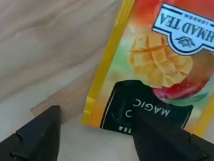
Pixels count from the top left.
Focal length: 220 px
Checking: how far is the spot at pixel (x=75, y=72) from my camera right now, in centimetres? Leave out the unit. -> 10.2
Depth of the yellow-orange mango tea sachet at pixel (x=178, y=57) from the viewer, in centimetres? Leave out the unit. -> 10.7
Tell me the distance between the camera and the spot at pixel (x=105, y=96). I need it in centimetres. Leave out the unit. -> 10.6
Depth reading at the spot at pixel (x=132, y=132), in centimetres? Leave out the unit. -> 10.8
How far away from the viewer does the spot at pixel (x=209, y=156) sit, in centimetres? Leave out the unit. -> 6.5
